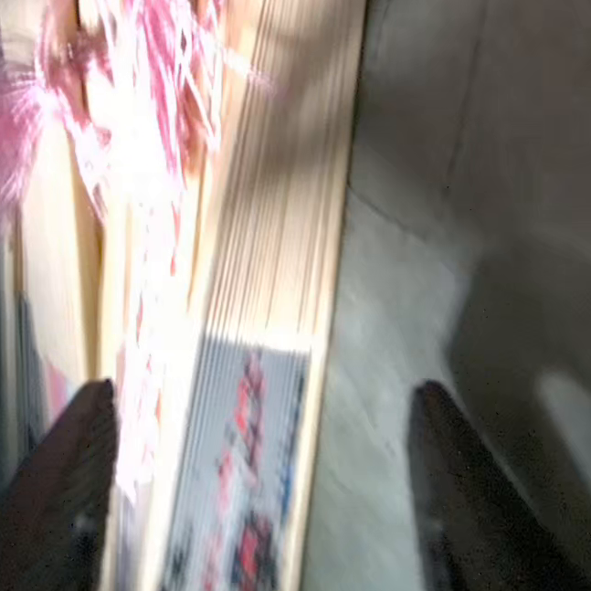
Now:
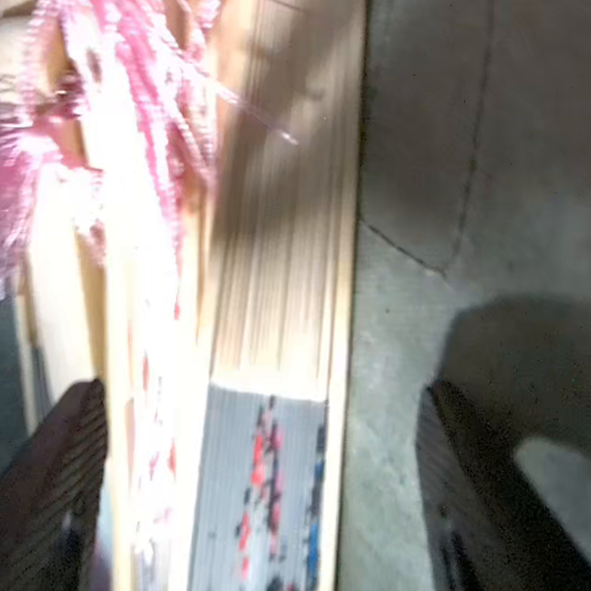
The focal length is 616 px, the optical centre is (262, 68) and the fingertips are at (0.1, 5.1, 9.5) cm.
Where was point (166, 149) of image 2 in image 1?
[176, 110]
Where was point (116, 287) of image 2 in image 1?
[115, 241]
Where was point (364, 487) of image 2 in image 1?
[339, 430]
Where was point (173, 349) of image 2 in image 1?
[167, 303]
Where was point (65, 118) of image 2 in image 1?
[75, 77]
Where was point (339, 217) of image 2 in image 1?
[330, 186]
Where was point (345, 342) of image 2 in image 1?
[329, 300]
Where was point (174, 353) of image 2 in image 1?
[168, 306]
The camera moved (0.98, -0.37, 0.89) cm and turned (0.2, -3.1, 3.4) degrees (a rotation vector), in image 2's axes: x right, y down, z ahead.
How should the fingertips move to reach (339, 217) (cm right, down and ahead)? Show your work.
Match in image 1: (330, 186)
Lens distortion: small
Corrected for the turn = (330, 186) rotated by (-0.2, 3.1, -3.4) degrees = (371, 184)
Parallax in y = 184 - 217 = -33 px
Pixels from centre = 184 - 68 = 116 px
Depth = (focal length * move down - pixels from centre * move ahead) / parallax = (616 * (-0.37) - 116 * 0.89) / (-33) = (-227.92 - 103.24) / (-33) = -331.16 / (-33) = 10.0 cm
Right of the camera = (x - centre x) * depth / focal length = (339 - 262) * 10.0 / 616 = 1.2 cm
Down from the camera = (y - centre y) * depth / focal length = (217 - 68) * 10.0 / 616 = 2.4 cm
Offset = (right, down, depth) - fingertips = (1.2, 2.4, 10.0) - (0.1, 5.1, 9.5) = (1.1, -2.7, 0.5) cm
Between the fingers? no
